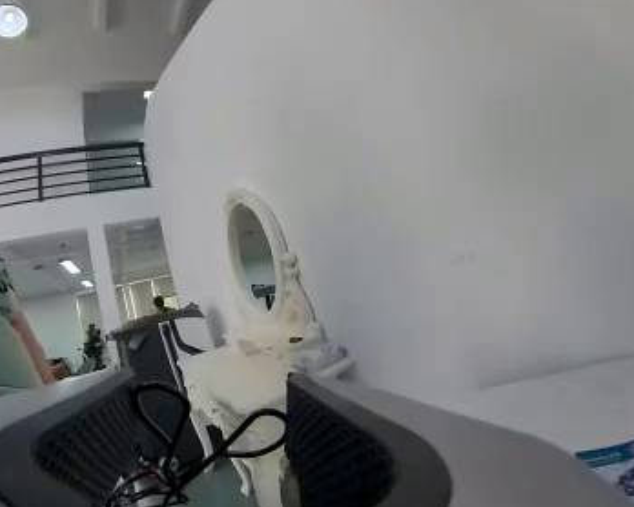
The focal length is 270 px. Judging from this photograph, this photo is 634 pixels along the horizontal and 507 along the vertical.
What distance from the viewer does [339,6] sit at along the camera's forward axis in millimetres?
688

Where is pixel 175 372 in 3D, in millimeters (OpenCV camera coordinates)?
(-852, 788, 1514)

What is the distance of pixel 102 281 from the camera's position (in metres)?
2.570

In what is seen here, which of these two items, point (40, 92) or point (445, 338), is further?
point (40, 92)

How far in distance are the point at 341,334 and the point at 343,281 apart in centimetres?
20.2

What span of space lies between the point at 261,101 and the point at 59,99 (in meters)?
4.371

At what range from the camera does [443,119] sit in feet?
1.997

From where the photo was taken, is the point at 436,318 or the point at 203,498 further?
the point at 203,498

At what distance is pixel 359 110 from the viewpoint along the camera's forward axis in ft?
2.496

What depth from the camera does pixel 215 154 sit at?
4.900 ft

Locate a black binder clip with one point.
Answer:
(163, 467)

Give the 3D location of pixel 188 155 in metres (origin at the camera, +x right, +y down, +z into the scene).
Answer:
(-0.931, -0.756, 1.845)

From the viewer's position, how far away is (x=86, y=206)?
8.588 ft

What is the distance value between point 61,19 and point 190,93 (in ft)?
13.961

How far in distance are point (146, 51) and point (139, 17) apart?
0.666 metres

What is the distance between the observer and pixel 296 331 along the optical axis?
3.555 feet

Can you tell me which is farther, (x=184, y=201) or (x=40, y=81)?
(x=40, y=81)

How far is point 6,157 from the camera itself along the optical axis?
2036 millimetres
